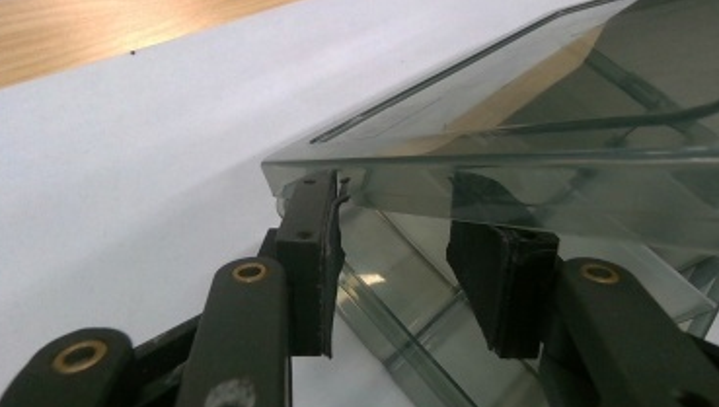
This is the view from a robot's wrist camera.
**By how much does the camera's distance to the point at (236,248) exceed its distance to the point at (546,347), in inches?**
3.8

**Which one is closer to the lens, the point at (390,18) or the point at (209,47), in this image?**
point at (209,47)

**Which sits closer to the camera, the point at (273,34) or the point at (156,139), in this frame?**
point at (156,139)

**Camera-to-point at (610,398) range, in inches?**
2.1

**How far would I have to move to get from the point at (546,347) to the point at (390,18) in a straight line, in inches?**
10.0

